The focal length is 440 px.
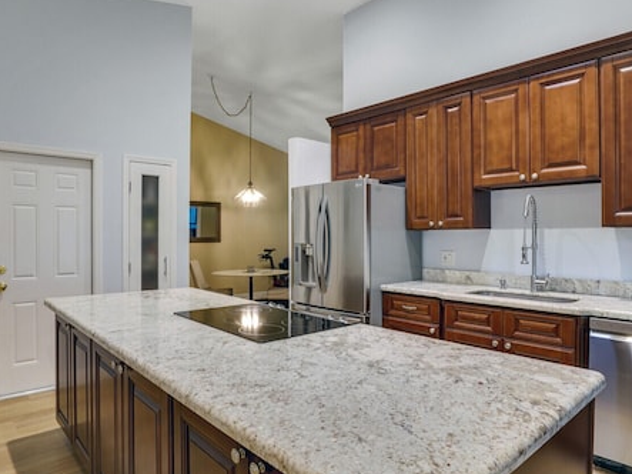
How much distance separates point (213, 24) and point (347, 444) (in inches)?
190

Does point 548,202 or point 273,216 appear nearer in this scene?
point 548,202

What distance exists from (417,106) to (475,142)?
0.59 m

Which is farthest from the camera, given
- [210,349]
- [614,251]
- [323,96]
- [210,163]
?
[210,163]

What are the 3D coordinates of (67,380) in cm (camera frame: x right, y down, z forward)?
(-141, 81, 252)

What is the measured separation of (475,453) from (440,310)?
2.27 metres

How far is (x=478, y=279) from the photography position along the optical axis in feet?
11.2

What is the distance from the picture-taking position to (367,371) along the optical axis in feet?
4.33

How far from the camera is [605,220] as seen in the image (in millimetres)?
2579

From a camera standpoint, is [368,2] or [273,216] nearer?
[368,2]

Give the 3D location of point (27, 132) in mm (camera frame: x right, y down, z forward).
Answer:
(-2336, -852, 3554)

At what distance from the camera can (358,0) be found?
13.8 feet

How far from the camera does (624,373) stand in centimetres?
226

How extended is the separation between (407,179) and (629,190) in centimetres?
150

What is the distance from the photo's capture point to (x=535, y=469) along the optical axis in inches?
42.4

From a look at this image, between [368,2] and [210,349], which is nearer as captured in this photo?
[210,349]

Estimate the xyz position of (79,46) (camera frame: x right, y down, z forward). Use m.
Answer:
(-2.04, -1.65, 3.77)

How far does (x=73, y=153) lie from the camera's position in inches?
148

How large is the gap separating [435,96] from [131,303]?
2.57 meters

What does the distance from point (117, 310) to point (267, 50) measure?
156 inches

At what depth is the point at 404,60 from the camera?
400cm

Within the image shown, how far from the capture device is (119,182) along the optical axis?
4.00m

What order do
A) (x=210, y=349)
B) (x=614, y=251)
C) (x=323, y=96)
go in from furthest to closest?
(x=323, y=96) > (x=614, y=251) > (x=210, y=349)
